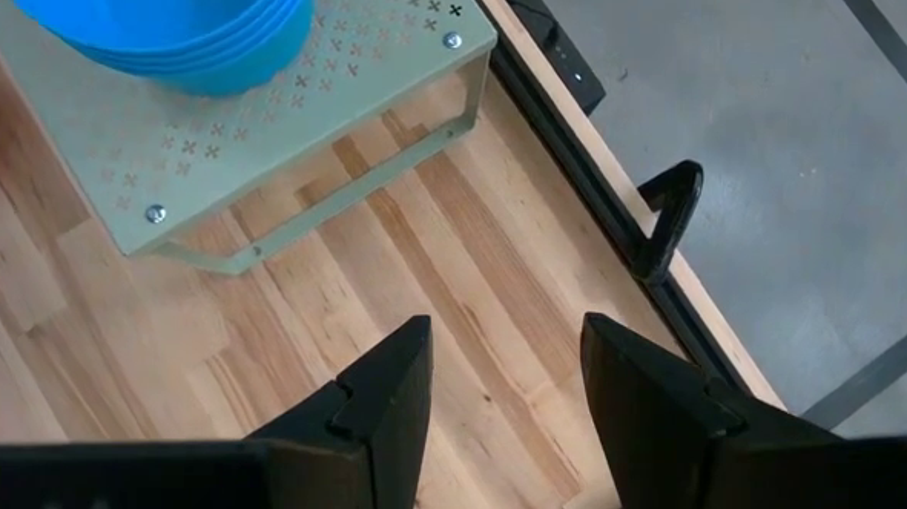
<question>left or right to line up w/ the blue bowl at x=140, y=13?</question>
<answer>Left, I think.</answer>
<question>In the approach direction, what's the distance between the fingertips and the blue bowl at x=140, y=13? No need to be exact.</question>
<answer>It's 15cm.</answer>
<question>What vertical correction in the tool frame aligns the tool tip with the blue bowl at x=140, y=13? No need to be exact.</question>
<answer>The gripper should go 8cm up.</answer>
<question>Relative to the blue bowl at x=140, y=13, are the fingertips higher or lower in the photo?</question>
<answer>The fingertips are lower in the photo.</answer>
